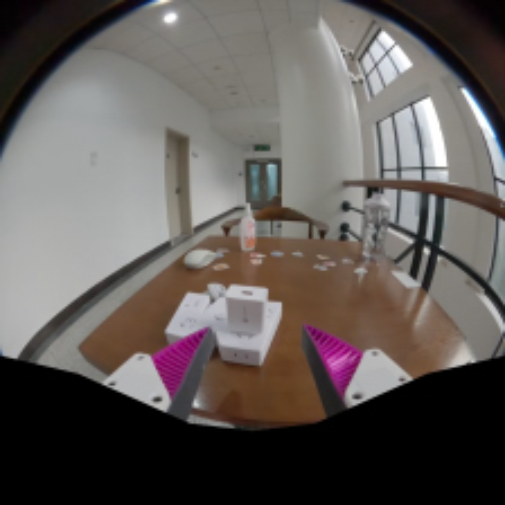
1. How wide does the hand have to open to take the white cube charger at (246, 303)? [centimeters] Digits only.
4.0
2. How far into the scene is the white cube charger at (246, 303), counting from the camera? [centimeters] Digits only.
20.5
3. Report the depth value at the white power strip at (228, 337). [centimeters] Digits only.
22.0
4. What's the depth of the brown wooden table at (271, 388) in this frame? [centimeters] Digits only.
17.4
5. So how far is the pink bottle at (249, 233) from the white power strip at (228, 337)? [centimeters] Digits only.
40.7
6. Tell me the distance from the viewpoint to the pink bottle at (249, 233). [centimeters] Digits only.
59.4
